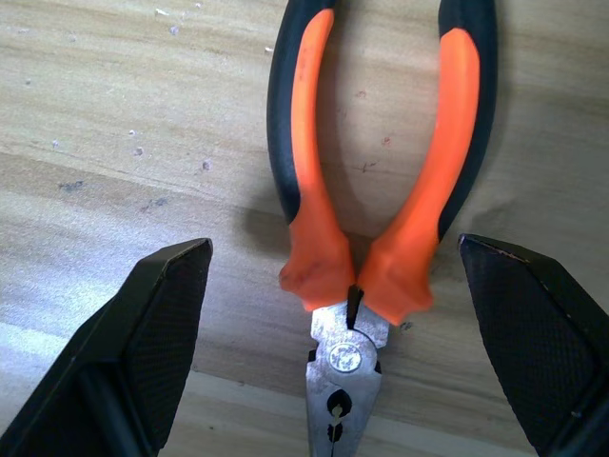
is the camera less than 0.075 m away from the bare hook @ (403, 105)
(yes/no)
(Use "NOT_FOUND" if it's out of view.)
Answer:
NOT_FOUND
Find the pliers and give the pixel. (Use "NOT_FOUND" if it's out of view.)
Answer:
(323, 249)
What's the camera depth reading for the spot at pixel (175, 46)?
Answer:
0.108 m
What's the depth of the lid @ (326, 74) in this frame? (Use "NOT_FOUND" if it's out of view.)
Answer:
NOT_FOUND
